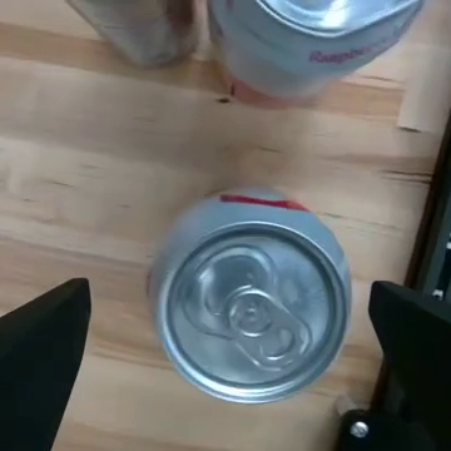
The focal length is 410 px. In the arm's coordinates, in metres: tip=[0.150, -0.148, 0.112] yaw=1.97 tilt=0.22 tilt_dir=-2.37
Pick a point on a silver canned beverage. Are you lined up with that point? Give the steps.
Silver canned beverage: at (251, 273)
Where the gripper would land: (241, 291)
Gap right in the image: about 0.003 m
Gap up in the image: about 0.004 m
Image right, in the arm's axes = (cos(yaw), sin(yaw)) = (cos(1.97), sin(1.97)) = (-0.389, 0.921)
Image up, in the arm's axes = (-sin(yaw), cos(yaw)) = (-0.921, -0.389)
Move = gap right * image right + gap up * image up = 0.003 * (-0.389, 0.921) + 0.004 * (-0.921, -0.389) = (-0.005, 0.001) m
New position = tip + move = (0.150, -0.148) + (-0.005, 0.001) = (0.145, -0.147) m
Distance to move = sqrt((-0.005)^2 + 0.001^2) = 0.005 m
Lined up (within 0.02 m)? 0.005 < 0.02, so yes
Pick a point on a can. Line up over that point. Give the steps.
Can: at (148, 26)
Where the gripper would land: (241, 291)
Gap right in the image: about -0.037 m
Gap up in the image: about 0.087 m
Image right, in the arm's axes = (cos(yaw), sin(yaw)) = (cos(1.97), sin(1.97)) = (-0.389, 0.921)
Image up, in the arm's axes = (-sin(yaw), cos(yaw)) = (-0.921, -0.389)
Move = gap right * image right + gap up * image up = -0.037 * (-0.389, 0.921) + 0.087 * (-0.921, -0.389) = (-0.066, -0.068) m
New position = tip + move = (0.150, -0.148) + (-0.066, -0.068) = (0.084, -0.216) m
Distance to move = sqrt((-0.066)^2 + (-0.068)^2) = 0.095 m
Lined up before the move (within 0.02 m)? 0.095 >= 0.02, so no
